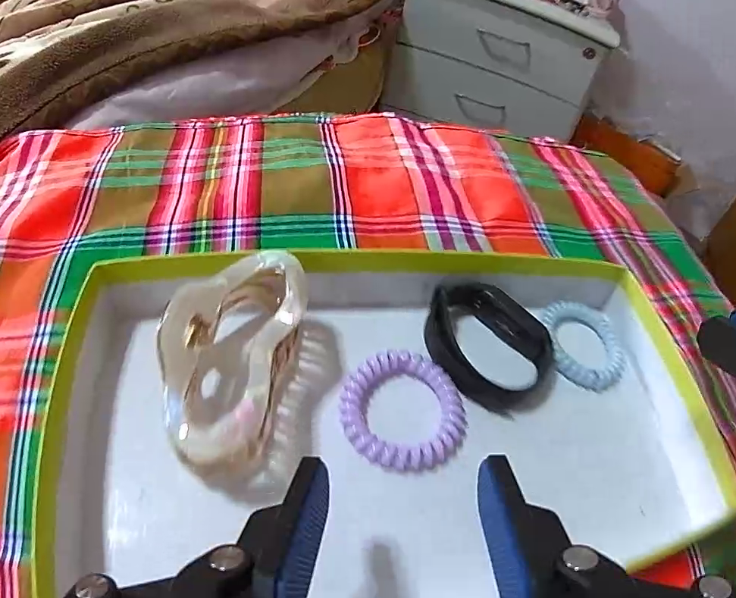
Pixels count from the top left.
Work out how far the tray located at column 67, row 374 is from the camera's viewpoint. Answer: 0.149 metres
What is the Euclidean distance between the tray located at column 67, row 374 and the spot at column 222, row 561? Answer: 0.119 metres
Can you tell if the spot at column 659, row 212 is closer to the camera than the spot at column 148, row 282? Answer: no
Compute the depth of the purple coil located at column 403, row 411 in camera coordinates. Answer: 0.190 metres
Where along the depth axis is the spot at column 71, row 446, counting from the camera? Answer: 0.141 metres
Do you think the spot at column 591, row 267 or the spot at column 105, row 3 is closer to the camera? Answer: the spot at column 591, row 267
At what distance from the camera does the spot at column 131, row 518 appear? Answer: 0.141 metres
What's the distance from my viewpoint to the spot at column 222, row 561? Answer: 0.072 metres
